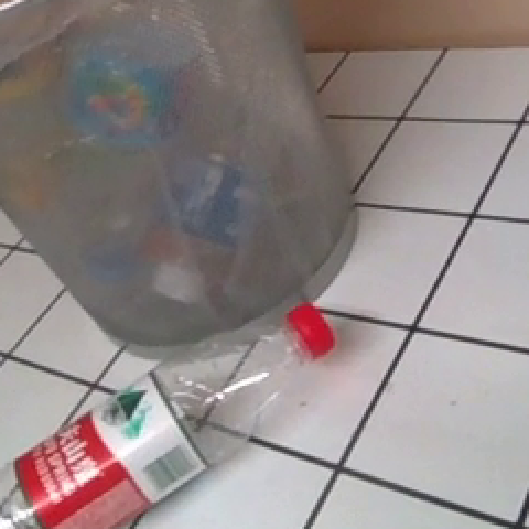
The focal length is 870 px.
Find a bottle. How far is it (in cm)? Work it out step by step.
Location: (14, 508)
Endpoints: (122, 391), (183, 483)
Size in pixels = sqrt((183 - 122)**2 + (483 - 391)**2) = 110 px
Physical size ~ 6.0 cm
Distance from the camera = focal length * physical size / size in pixels = 870 * 6.0 / 110 = 47.5 cm
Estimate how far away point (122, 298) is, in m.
0.559
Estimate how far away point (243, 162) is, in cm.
51.4
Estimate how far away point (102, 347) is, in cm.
62.5
